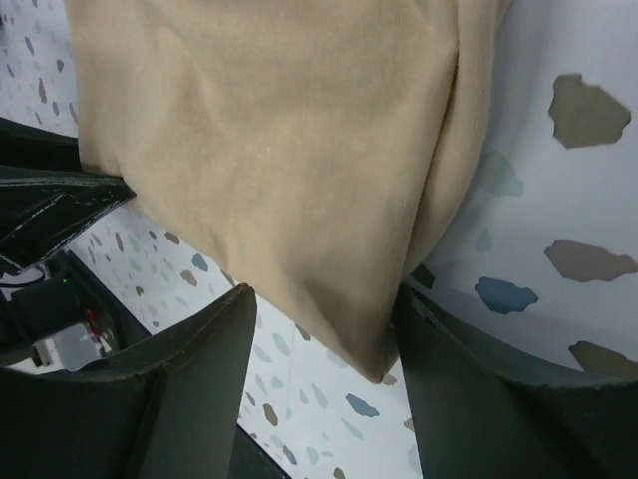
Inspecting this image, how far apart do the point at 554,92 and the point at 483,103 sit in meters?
0.017

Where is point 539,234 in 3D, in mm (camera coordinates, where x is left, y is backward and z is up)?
(-60, -110, 3)

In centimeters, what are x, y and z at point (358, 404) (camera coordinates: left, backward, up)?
(-1.6, -19.5, -7.9)

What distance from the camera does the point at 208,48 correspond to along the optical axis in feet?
0.482

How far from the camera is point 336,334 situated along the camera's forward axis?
0.145 m

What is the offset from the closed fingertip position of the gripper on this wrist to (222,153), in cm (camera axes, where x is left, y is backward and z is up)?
(4.5, -2.6, 5.9)

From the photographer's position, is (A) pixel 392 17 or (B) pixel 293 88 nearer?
(A) pixel 392 17

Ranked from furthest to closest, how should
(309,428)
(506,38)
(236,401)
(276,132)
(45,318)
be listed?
(45,318) > (309,428) > (276,132) > (236,401) > (506,38)

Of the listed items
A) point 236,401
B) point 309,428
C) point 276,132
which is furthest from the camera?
point 309,428

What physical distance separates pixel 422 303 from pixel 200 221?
12.7 cm

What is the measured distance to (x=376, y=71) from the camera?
110 millimetres

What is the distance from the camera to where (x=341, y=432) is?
21.4 cm

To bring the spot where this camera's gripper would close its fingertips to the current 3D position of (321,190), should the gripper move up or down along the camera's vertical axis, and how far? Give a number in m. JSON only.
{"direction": "up", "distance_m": 0.038}

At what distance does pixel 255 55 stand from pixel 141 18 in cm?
8.3

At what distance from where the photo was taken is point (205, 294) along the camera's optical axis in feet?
0.870

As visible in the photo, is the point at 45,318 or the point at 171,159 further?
the point at 45,318

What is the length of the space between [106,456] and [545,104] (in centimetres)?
11.7

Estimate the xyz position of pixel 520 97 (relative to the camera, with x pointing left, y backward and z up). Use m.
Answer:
(-0.050, -0.101, 0.039)

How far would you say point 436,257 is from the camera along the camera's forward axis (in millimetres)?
135

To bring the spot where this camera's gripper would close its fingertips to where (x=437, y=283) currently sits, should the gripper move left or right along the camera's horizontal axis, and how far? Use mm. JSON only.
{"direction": "right", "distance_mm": 40}

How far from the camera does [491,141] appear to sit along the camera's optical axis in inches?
4.32

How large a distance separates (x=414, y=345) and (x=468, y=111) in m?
0.067

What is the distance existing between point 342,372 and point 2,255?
20.5 cm

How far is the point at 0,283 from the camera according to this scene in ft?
1.376

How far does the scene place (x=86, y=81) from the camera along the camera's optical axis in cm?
22.3

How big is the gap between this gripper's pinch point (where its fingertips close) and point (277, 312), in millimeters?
71
